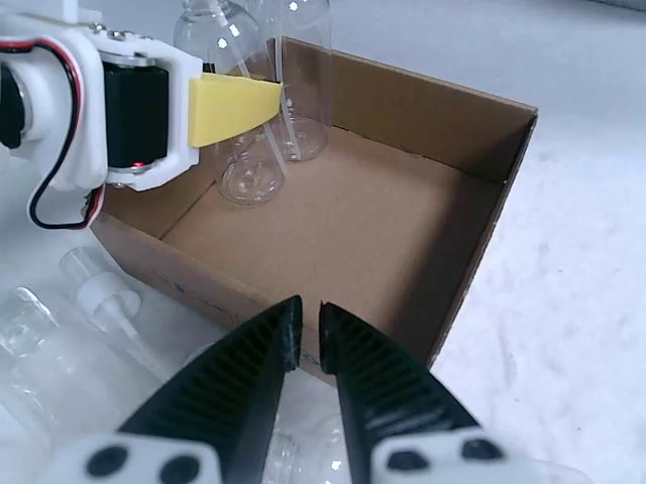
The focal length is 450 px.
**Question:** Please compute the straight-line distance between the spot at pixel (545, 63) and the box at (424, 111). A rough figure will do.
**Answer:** Roughly 0.15 meters.

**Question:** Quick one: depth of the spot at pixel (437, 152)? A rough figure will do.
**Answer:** Roughly 0.27 meters.

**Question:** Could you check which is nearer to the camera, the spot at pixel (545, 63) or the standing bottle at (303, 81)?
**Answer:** The standing bottle at (303, 81).

